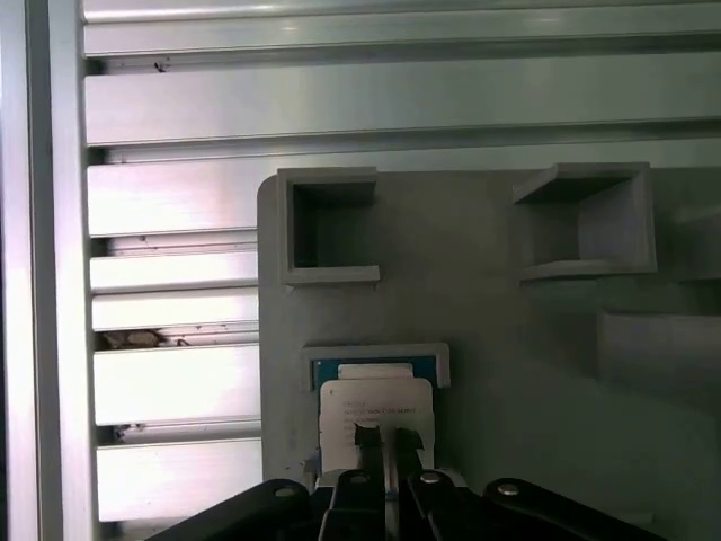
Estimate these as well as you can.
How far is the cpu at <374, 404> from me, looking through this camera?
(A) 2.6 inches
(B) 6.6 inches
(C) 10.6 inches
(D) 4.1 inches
B
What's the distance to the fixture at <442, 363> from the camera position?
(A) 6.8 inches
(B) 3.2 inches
A
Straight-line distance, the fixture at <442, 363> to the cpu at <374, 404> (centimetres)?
3.0 centimetres
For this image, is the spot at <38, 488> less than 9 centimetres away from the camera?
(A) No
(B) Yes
A
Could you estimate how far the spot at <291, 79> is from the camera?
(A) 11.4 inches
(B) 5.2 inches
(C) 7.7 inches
C
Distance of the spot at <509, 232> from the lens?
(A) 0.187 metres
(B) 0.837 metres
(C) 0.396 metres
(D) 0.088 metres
A
